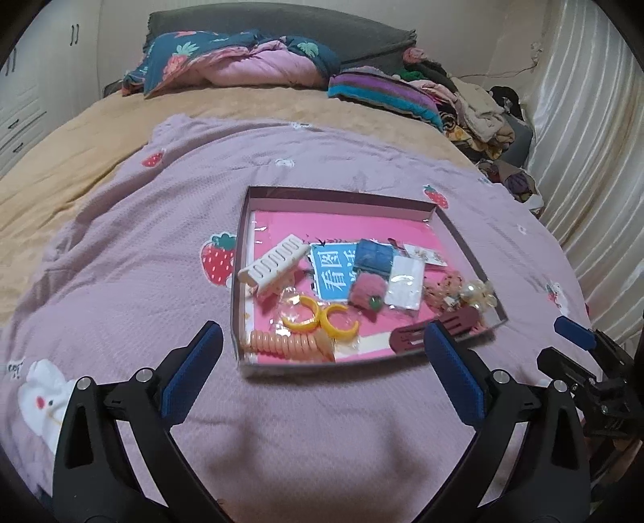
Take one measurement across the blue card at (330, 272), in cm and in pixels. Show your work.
Real size ≈ 4.6 cm
Edges: (314, 272), (353, 272)
Size in pixels = 353 - 314 = 39 px
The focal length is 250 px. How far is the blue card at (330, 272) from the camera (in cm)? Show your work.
Distance from the camera = focal length × real size / size in pixels = 250 × 4.6 / 39 = 29.5 cm
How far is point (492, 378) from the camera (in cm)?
6.2
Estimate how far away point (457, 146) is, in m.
1.429
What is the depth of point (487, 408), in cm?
5.4
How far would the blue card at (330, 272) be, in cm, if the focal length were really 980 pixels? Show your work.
Distance from the camera = focal length × real size / size in pixels = 980 × 4.6 / 39 = 115.6 cm
